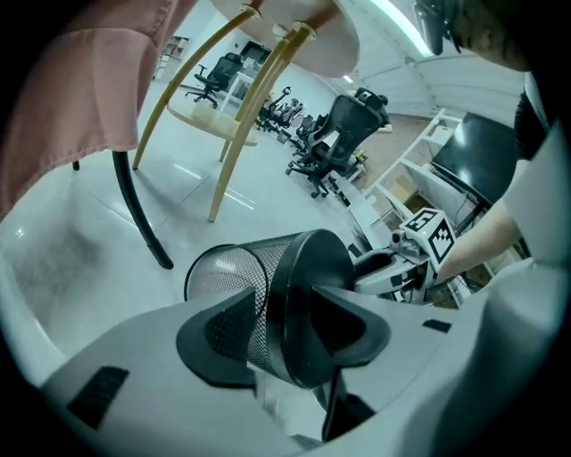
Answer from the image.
- Where along the depth axis is pixel x=282, y=143, counting from the camera? Roughly is fine.
- Pixel x=282, y=143 appears at a camera distance of 300 cm.
- Depth of pixel x=231, y=213 from the viewer? Roughly is fine.
- Seen from the camera, pixel x=231, y=213 lies at a depth of 55 cm.
- Of pixel x=285, y=305 and pixel x=227, y=143, which is a longer way from the camera?
- From the camera's viewpoint, the farther of pixel x=285, y=305 and pixel x=227, y=143 is pixel x=227, y=143.
- Estimate how far from the lens pixel x=257, y=179 is. Roughly is fine.
- Pixel x=257, y=179 is at a depth of 91 cm.
- Under 200 cm from the camera, pixel x=308, y=202?
- Yes.
- what's the real distance pixel x=231, y=213 to pixel x=282, y=143
Roughly is fine.
- Taking depth into account, pixel x=231, y=213 and pixel x=282, y=143 are 314 cm apart.
- the camera and pixel x=394, y=185 less than 240 cm apart?
- Yes.
